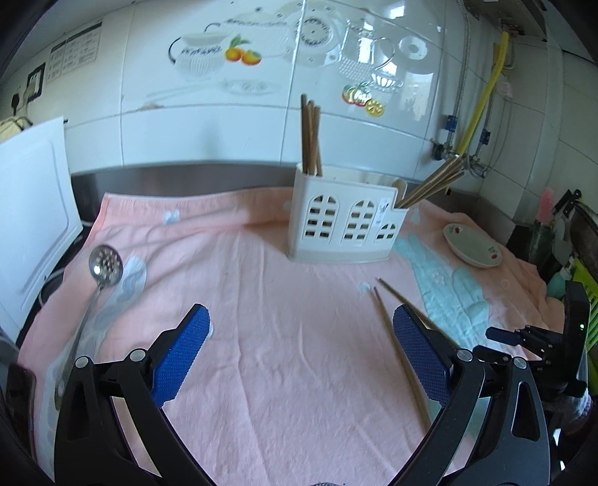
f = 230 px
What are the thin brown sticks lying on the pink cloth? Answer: They are a pair of chopsticks.
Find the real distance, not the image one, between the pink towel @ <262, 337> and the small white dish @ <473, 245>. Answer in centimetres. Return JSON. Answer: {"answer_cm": 57.2}
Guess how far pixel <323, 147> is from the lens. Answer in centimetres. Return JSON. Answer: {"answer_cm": 42.8}
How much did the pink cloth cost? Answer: I can't tell its price from the photo.
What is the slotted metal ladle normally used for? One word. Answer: Straining
